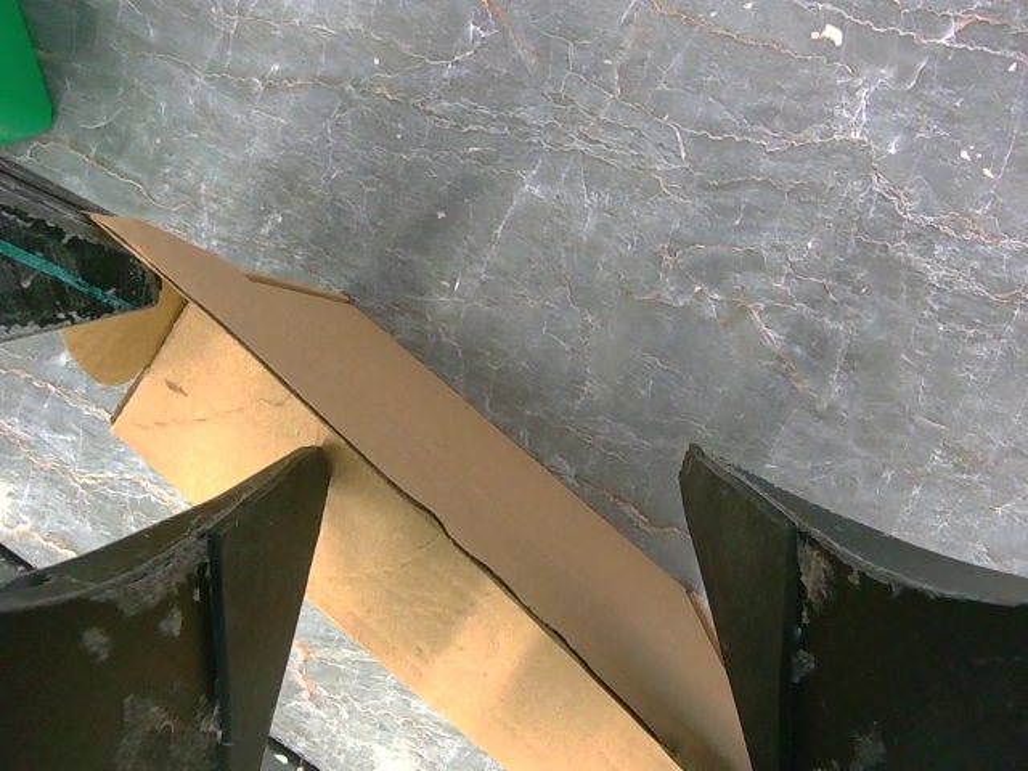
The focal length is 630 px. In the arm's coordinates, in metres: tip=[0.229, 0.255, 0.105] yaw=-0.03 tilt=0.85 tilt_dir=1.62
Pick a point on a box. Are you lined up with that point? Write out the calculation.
Box: pixel (537, 630)
Spot straight below the gripper: (523, 424)
Gap right in the image ≈ 0.009 m
Gap up in the image ≈ -0.036 m
Image right, in the arm's axes = (cos(yaw), sin(yaw)) = (cos(-0.03), sin(-0.03)) = (1.000, -0.030)
Image up, in the arm's axes = (-sin(yaw), cos(yaw)) = (0.030, 1.000)
Move = gap right × image right + gap up × image up = 0.009 × (1.000, -0.030) + (-0.036) × (0.030, 1.000) = (0.008, -0.036) m
Target = tip + move = (0.229, 0.255) + (0.008, -0.036) = (0.237, 0.219) m
Distance to move = √(0.008² + (-0.036)²) = 0.037 m
Lined up (within 0.02 m)? 0.037 ≥ 0.02, so no
